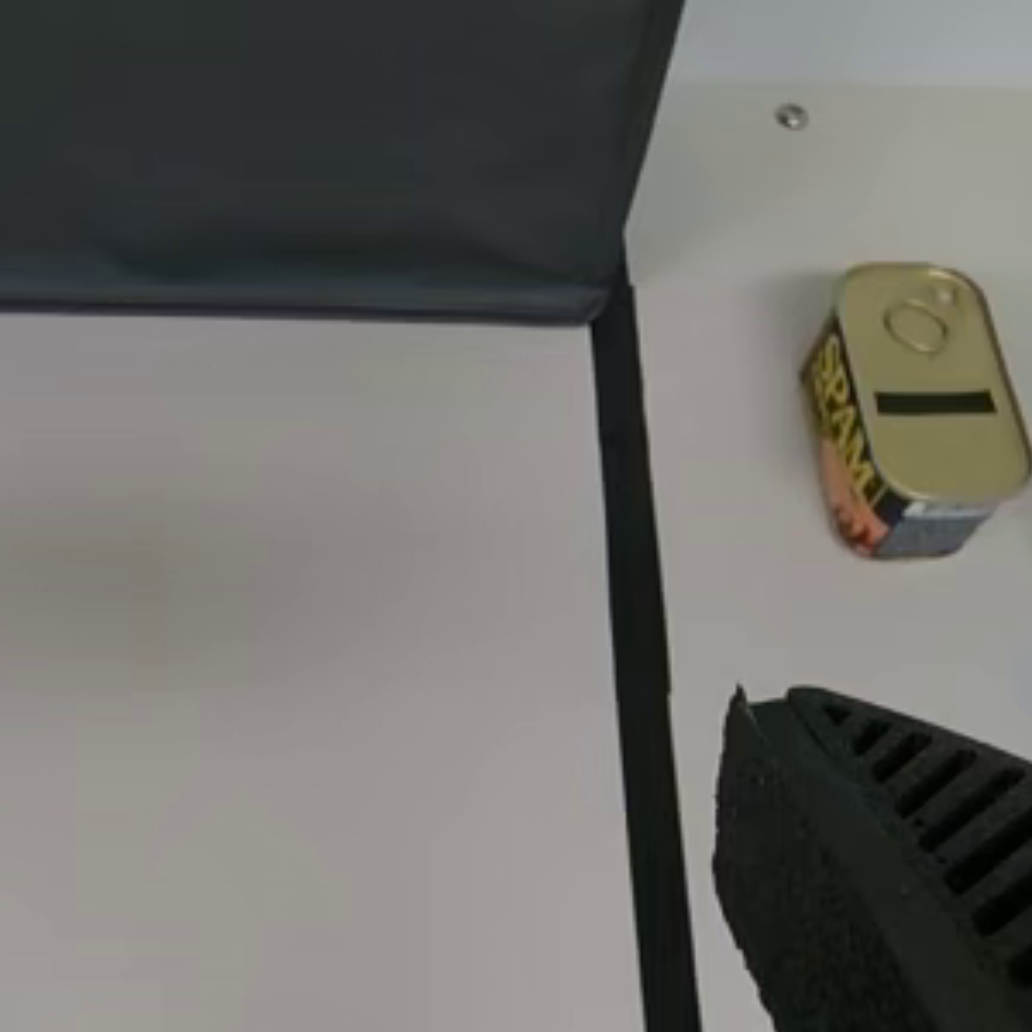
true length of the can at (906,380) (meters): 0.11
